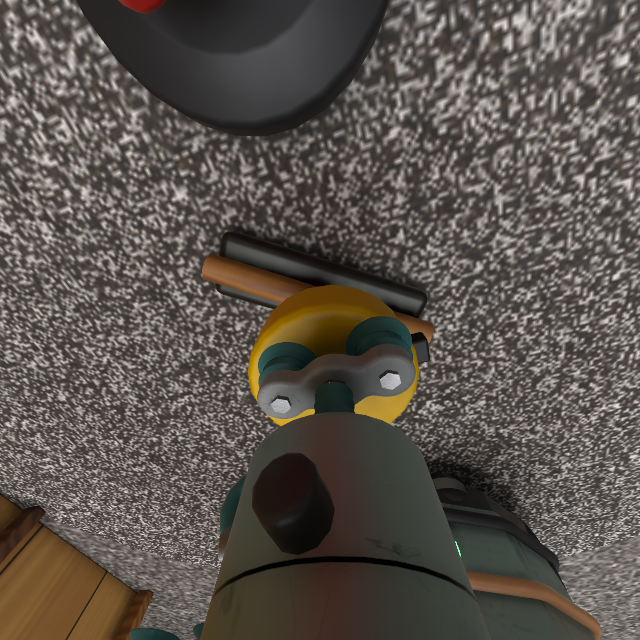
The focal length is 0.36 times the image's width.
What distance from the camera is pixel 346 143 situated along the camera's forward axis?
26.8 centimetres

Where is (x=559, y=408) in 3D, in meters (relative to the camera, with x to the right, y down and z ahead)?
(0.385, 0.142, 0.411)

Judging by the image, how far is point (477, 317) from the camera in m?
0.348

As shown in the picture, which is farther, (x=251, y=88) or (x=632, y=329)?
(x=632, y=329)

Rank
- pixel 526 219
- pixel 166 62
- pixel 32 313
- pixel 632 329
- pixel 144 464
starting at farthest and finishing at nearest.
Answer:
1. pixel 144 464
2. pixel 32 313
3. pixel 632 329
4. pixel 526 219
5. pixel 166 62

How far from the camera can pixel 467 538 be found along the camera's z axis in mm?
373

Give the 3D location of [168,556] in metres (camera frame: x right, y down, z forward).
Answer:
(-0.399, 0.622, 0.672)

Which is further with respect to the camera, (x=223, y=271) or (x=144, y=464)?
(x=144, y=464)

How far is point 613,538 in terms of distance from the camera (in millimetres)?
564

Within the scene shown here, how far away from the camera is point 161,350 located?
389 mm

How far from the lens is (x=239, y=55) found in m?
0.189

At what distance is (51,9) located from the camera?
232mm

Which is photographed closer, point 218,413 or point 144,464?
point 218,413

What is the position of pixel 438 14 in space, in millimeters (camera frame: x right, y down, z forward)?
(104, -269, 225)

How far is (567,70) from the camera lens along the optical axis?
0.237 meters

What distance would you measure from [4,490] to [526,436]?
3.539 ft

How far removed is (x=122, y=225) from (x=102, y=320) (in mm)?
150

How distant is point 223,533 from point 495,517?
505 mm

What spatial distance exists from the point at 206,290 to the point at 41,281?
0.742 feet

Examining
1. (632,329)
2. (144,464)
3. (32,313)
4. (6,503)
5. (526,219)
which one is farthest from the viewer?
(6,503)

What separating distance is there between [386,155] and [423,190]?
0.182 feet

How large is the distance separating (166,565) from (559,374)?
102.2 cm

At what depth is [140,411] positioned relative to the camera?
0.447 meters
